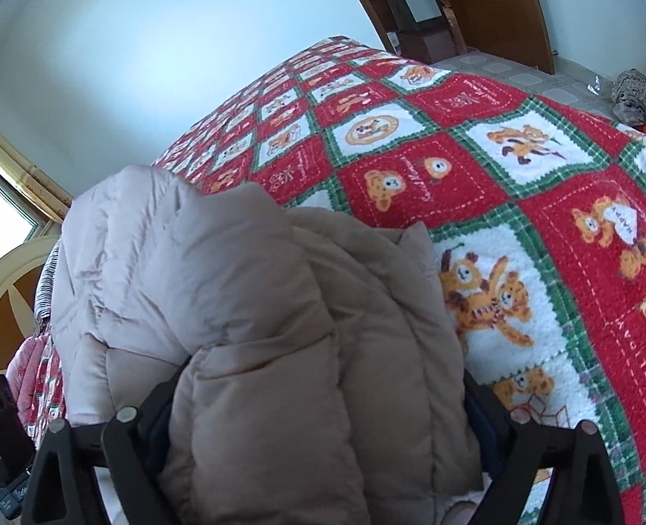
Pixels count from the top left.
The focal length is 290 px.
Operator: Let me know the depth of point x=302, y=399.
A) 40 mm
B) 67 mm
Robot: B)
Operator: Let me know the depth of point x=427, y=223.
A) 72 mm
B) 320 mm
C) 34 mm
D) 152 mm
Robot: D)
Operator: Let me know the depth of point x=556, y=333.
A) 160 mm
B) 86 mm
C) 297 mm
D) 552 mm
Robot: B)
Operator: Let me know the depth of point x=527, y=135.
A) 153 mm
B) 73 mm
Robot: A)
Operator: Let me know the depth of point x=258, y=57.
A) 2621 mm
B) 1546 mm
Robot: B)
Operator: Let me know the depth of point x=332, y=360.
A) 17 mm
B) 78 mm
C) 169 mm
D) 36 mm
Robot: B)
